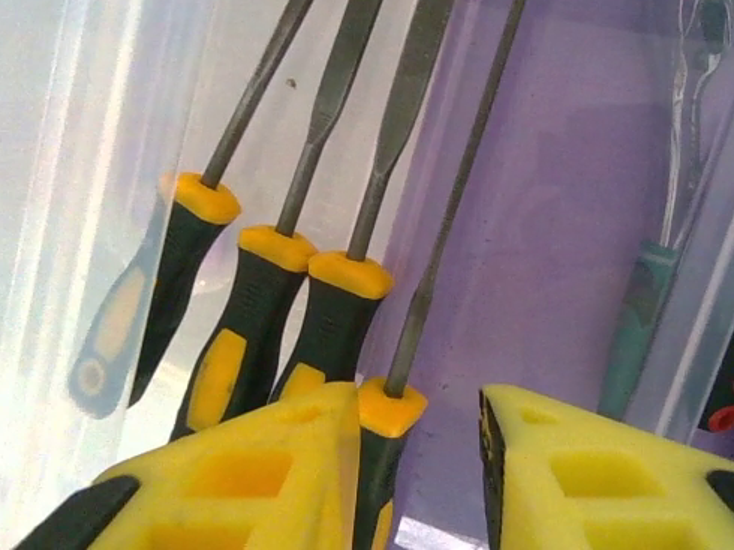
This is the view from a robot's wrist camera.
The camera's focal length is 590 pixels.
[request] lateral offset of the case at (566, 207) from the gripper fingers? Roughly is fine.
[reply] Right: 5 cm
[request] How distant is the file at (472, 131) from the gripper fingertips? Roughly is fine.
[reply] Approximately 11 cm
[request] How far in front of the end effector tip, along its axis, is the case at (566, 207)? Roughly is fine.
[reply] Approximately 9 cm
